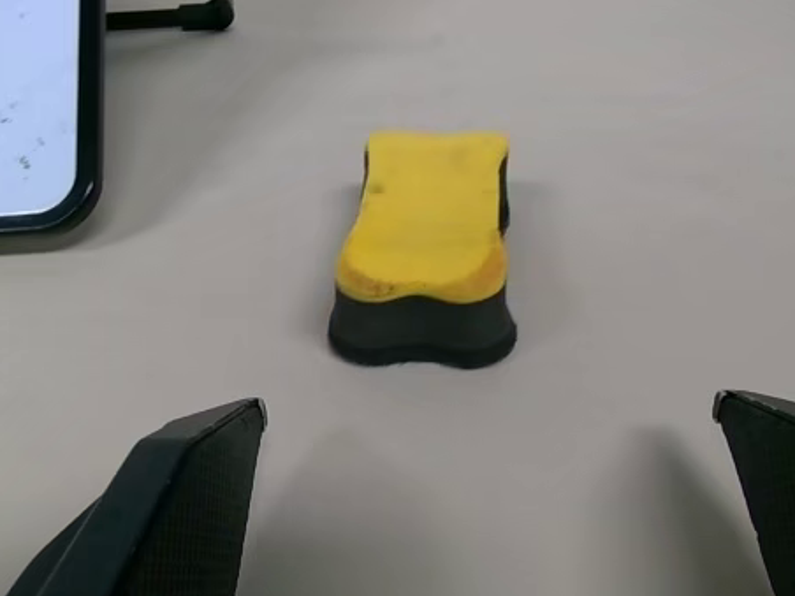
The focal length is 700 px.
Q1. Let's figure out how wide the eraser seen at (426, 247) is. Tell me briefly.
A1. My estimate is 3.1 cm.

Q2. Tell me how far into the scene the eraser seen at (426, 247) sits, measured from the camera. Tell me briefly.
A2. Close to 13.0 cm.

